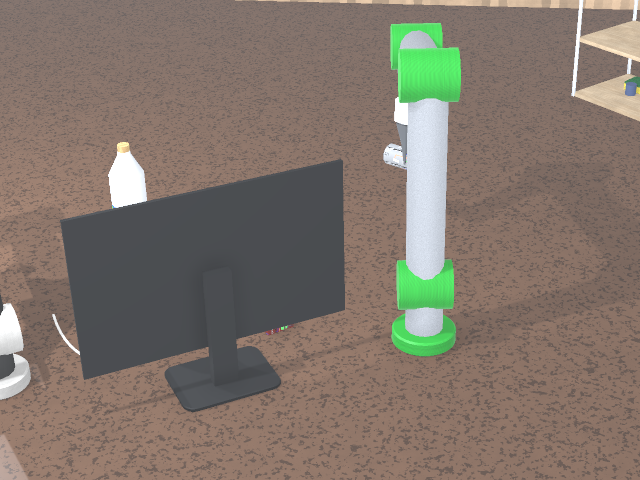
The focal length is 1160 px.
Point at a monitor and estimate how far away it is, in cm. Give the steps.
Pixel: (207, 278)
Edge pixels: (76, 326), (344, 268)
Size in the image = sqrt((344 - 76)^2 + (326 - 268)^2) = 274 px
True size: about 58.6 cm
Depth = focal length * true size / size in the image = 1160 * 58.6 / 274 = 248.1 cm
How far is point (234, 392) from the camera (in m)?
2.46
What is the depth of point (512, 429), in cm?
234.1
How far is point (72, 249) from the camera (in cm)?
222.3
